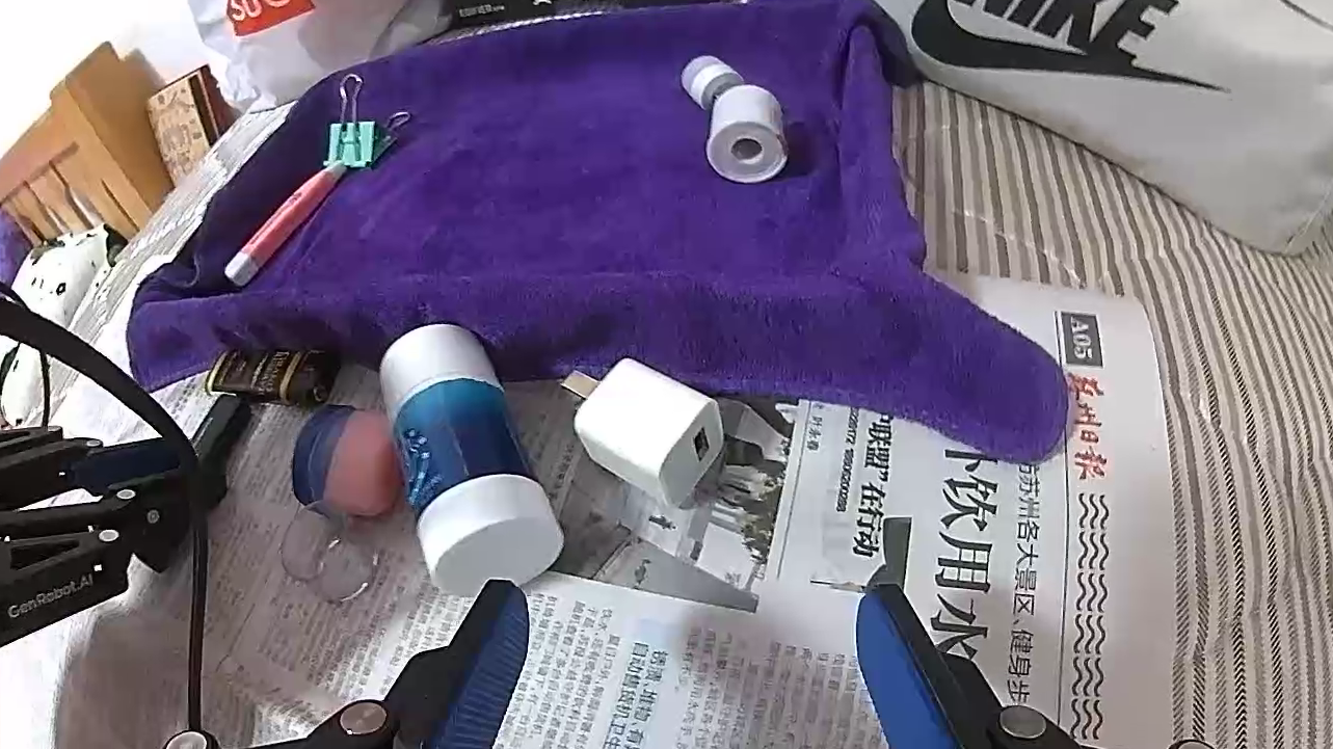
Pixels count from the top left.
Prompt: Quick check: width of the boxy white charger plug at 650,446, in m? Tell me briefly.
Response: About 0.038 metres, judging by the image.

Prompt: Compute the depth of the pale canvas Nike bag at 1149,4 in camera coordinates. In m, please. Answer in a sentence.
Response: It's 0.159 metres away.

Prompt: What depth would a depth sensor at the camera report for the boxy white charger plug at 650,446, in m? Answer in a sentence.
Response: The boxy white charger plug at 650,446 sits about 0.156 metres away.

